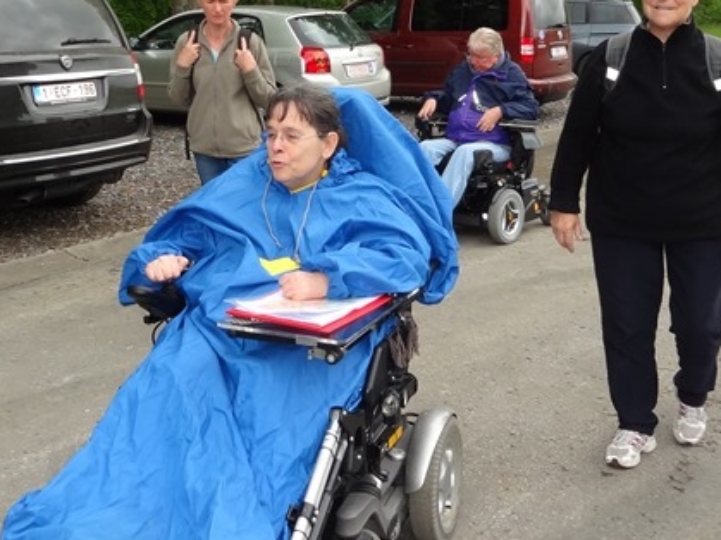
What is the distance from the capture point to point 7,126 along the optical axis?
6.02m

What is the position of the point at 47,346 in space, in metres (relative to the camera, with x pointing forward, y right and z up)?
(4.92, -1.61, -0.39)

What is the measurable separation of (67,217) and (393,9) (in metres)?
7.54

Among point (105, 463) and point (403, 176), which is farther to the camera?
point (403, 176)

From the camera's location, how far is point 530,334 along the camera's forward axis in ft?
16.5

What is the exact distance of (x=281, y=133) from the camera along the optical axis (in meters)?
2.80

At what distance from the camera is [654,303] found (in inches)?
139

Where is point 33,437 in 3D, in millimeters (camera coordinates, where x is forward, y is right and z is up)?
(3924, -1337, -684)

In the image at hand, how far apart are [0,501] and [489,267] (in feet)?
12.0

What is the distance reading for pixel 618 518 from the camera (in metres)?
3.28

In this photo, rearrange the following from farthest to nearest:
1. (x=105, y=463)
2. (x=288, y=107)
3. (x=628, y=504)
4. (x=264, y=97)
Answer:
(x=264, y=97), (x=628, y=504), (x=288, y=107), (x=105, y=463)

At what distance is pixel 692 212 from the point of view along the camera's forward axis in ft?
10.9

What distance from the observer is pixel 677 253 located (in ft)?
11.3

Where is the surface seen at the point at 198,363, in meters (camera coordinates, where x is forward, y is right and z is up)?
(2.49, -0.42, -0.24)

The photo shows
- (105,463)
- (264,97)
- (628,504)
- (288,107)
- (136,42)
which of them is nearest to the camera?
(105,463)

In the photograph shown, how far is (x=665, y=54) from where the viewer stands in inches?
125

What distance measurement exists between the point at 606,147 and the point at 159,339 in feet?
5.77

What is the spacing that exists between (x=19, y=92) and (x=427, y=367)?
335cm

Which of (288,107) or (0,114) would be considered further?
(0,114)

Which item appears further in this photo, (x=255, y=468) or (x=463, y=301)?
(x=463, y=301)

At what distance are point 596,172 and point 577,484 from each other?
1.16 m

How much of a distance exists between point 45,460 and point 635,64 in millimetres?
2678

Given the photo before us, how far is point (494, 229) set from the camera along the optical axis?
6698 mm
